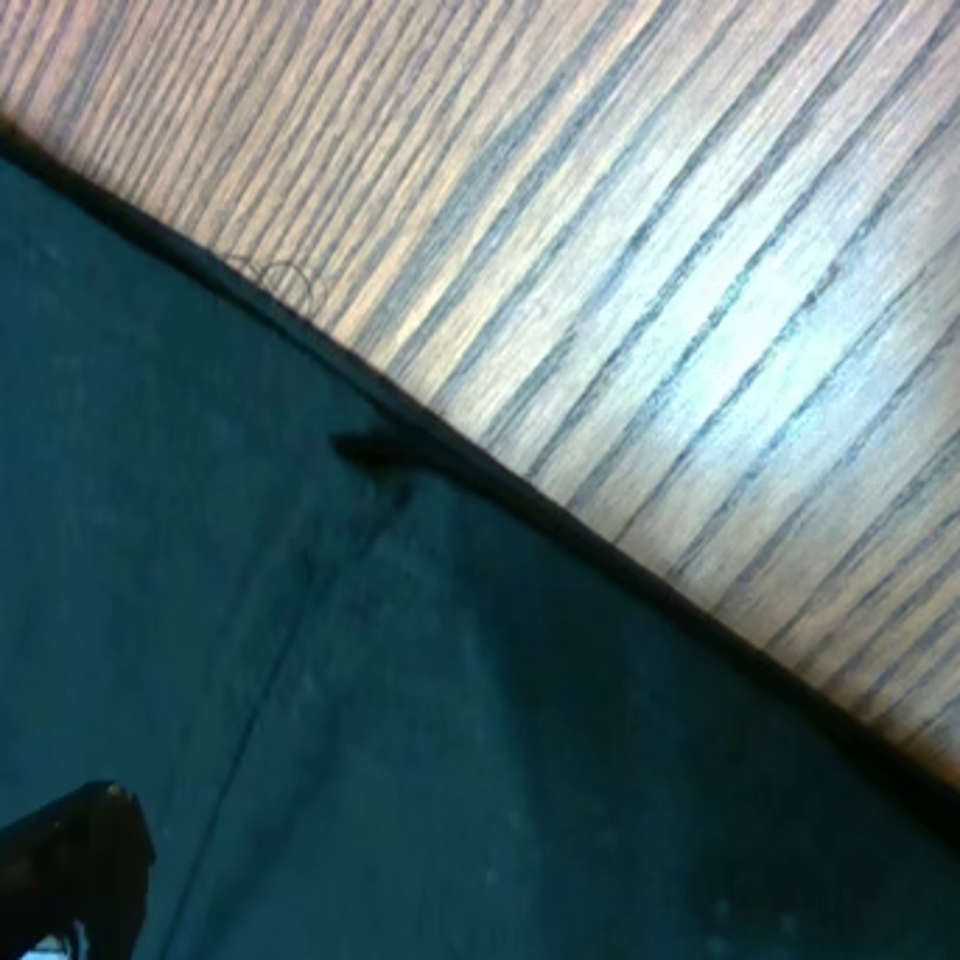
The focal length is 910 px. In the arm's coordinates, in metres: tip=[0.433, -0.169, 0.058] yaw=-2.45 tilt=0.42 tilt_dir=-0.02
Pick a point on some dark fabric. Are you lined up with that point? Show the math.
Dark fabric: at (93, 544)
Spot straight below the gripper: (688, 651)
Error right in the image ≈ -0.131 m
Error up in the image ≈ 0.008 m
Image right, in the arm's axes = (cos(yaw), sin(yaw)) = (cos(-2.45), sin(-2.45)) = (-0.770, -0.638)
Image up, in the arm's axes = (-sin(yaw), cos(yaw)) = (0.638, -0.770)
Move = error right × image right + error up × image up = -0.131 × (-0.770, -0.638) + 0.008 × (0.638, -0.770) = (0.106, 0.077) m
Goal = tip + move = (0.433, -0.169) + (0.106, 0.077) = (0.539, -0.092) m
Distance to move = √(0.106² + 0.077²) = 0.131 m
Lined up (within 0.02 m)? 0.131 ≥ 0.02, so no
